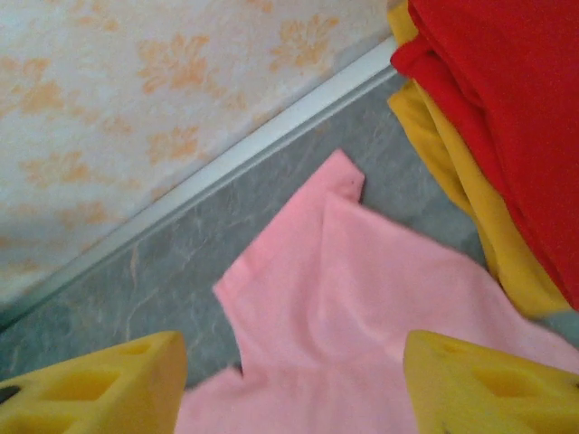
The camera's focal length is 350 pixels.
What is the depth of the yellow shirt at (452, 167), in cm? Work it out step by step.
True span ≈ 16.9 cm
Opposite edges: (402, 88), (546, 315)
Span in pixels = √((546 - 402)² + (315 - 88)²) = 269 px
Depth = focal length × true span / span in pixels = 350 × 16.9 / 269 = 22.0 cm
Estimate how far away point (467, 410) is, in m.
0.062
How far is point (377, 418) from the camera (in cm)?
25.0
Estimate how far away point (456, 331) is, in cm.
22.8
